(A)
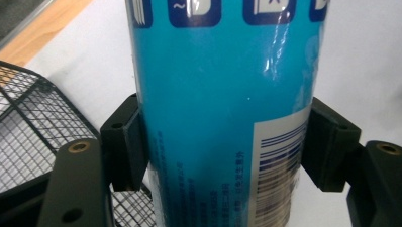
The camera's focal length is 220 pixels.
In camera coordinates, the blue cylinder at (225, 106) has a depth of 2.4 inches.
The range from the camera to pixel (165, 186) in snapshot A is 3.1 inches.
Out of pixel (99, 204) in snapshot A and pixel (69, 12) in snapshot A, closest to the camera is pixel (99, 204) in snapshot A.
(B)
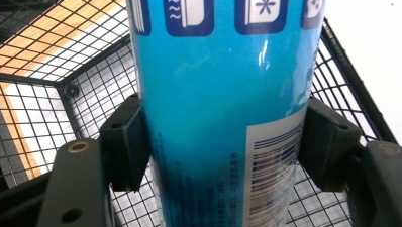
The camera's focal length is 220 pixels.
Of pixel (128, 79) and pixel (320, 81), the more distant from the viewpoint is pixel (128, 79).
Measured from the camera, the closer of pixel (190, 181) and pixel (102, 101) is pixel (190, 181).
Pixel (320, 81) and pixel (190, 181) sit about 5.8 inches from each other.
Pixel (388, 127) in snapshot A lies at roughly 11.2 inches from the camera.
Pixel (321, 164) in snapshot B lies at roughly 3.2 inches from the camera.
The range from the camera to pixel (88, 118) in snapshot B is 8.9 inches.
